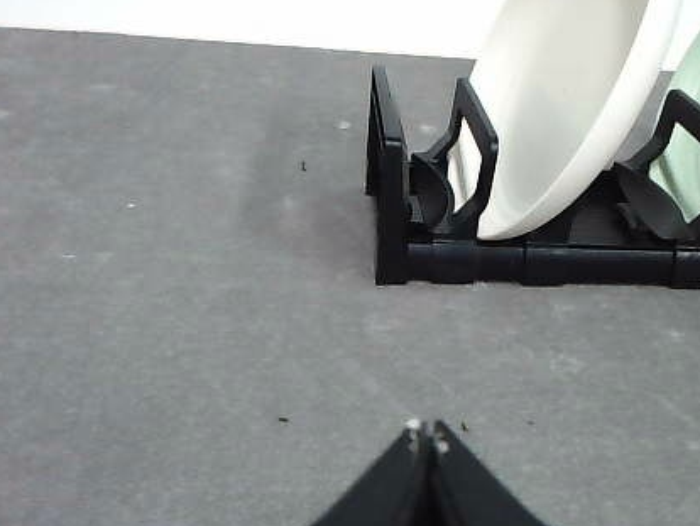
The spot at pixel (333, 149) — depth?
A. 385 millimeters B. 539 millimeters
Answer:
B
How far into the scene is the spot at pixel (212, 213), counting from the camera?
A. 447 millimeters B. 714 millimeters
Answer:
A
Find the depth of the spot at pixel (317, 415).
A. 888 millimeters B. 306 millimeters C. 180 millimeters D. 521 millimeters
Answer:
B
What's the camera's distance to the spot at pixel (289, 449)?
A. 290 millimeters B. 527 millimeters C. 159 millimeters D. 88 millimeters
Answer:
A
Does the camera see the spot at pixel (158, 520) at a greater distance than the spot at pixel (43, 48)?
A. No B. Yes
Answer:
A
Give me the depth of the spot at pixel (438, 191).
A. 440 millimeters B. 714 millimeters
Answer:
A
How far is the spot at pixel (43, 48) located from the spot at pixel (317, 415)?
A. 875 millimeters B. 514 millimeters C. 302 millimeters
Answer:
B
